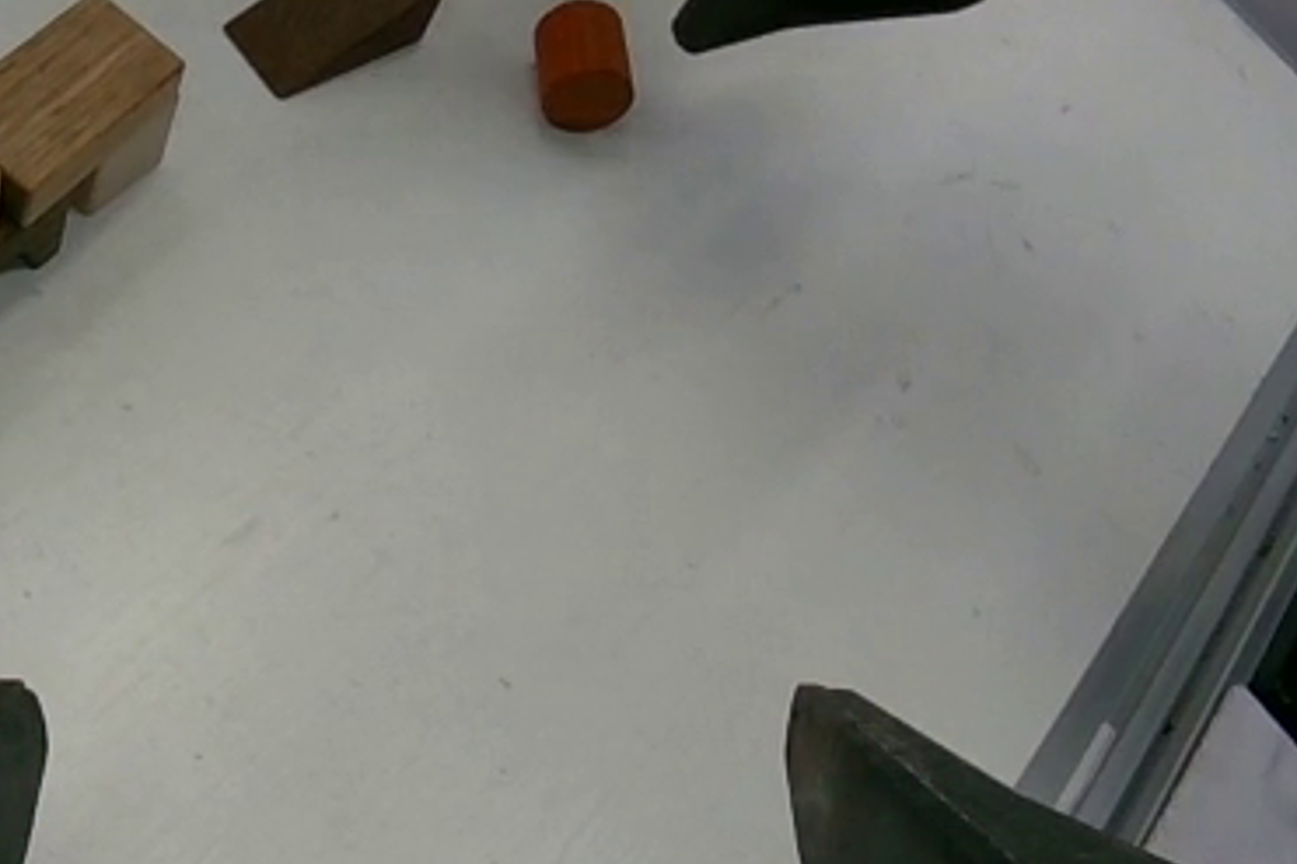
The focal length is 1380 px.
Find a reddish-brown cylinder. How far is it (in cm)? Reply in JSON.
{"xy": [589, 92], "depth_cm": 43.2}
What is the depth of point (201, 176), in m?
0.389
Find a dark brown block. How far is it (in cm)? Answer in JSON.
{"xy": [361, 5], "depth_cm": 41.3}
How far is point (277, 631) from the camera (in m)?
0.347
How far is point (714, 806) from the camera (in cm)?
37.6
